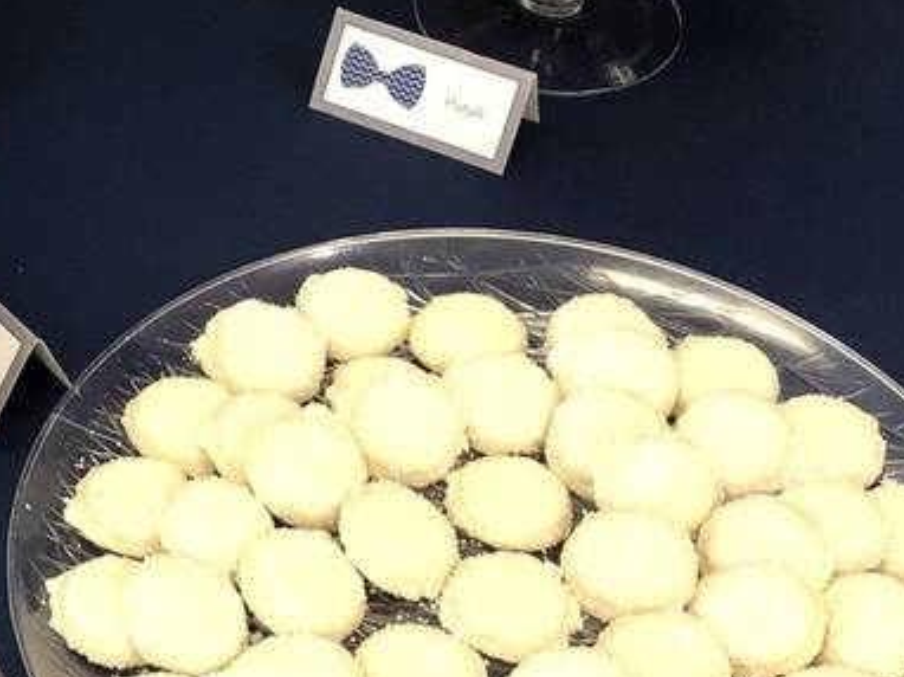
camera depth of the white place card at (422, 91): 1.43 meters
distance camera to the spot at pixel (554, 133): 1.44 meters
the spot at pixel (296, 133) camera range: 1.44 meters
depth at the spot at pixel (145, 107): 1.45 meters
Euclidean distance the white place card at (422, 91) to the spot at pixel (554, 133): 0.06 meters
sensor-to-spot at pixel (588, 382) distance: 1.27 meters
